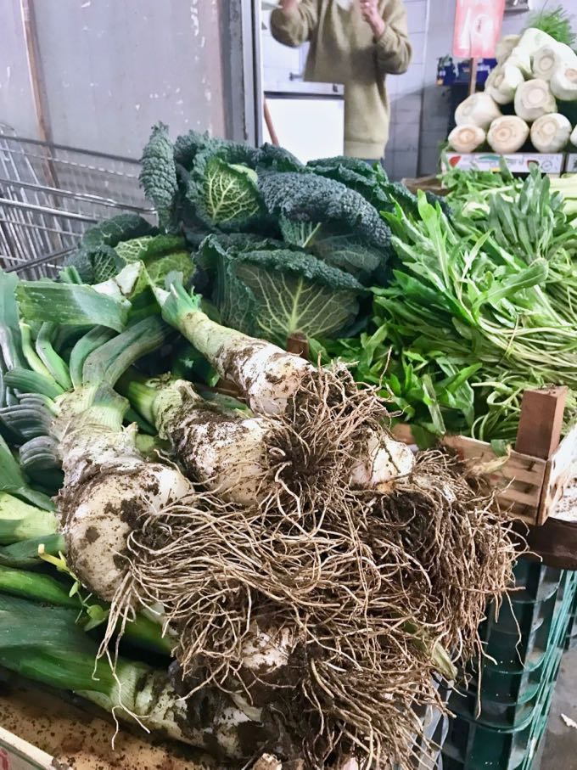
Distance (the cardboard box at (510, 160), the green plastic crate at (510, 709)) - 1.976 m
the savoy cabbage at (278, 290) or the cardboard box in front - the savoy cabbage
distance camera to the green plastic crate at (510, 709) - 1.091 m
